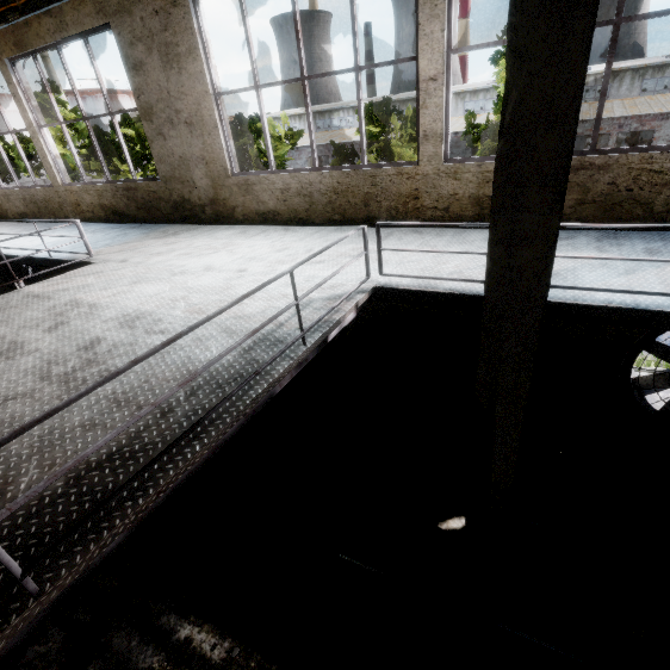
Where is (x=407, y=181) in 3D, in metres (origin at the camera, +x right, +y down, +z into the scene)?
(1.13, -2.38, 5.97)

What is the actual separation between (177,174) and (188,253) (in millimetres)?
2781

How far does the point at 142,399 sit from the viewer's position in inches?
109

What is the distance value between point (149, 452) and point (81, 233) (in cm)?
541

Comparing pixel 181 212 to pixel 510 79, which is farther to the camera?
pixel 181 212

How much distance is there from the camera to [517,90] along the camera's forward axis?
2412 millimetres

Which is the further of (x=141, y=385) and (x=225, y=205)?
(x=225, y=205)

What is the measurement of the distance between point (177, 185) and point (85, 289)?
12.9 ft

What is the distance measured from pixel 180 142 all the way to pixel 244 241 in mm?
2784

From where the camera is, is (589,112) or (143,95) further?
(589,112)

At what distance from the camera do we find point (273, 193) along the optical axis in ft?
23.7

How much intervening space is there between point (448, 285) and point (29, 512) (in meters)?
3.68

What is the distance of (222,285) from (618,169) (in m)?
5.10

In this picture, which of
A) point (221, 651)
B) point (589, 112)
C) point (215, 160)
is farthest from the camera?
point (589, 112)

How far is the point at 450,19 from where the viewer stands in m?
4.88

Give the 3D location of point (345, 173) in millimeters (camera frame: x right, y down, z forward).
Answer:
(177, -2663, 6386)

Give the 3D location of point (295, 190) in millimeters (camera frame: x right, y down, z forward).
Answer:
(-706, -2601, 6985)

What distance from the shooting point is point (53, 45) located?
27.0ft

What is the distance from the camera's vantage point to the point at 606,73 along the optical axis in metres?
4.39

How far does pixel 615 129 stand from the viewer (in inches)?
803

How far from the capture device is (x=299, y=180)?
685cm

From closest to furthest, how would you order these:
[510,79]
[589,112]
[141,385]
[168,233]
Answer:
[510,79], [141,385], [168,233], [589,112]

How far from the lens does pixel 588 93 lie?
62.5m
